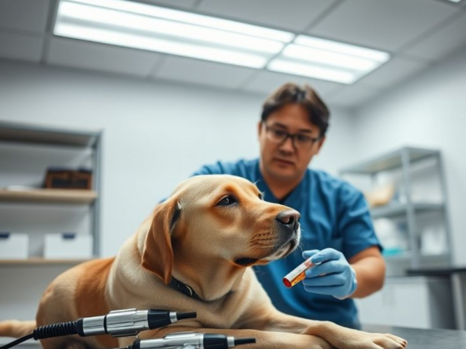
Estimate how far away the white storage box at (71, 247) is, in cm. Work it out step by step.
Edges: (43, 246), (92, 246)
Actual span ~ 28.7 cm
Apparent span = 92 - 43 = 49 px
Focal length ~ 500 px
Distance = focal length * actual span / apparent span = 500 * 28.7 / 49 = 292.9 cm
